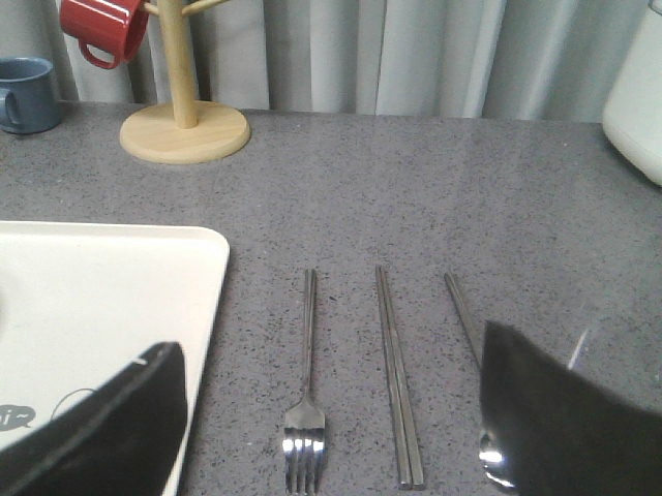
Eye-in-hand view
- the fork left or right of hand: left
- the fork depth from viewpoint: 0.306m
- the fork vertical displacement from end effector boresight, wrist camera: 0.139m down
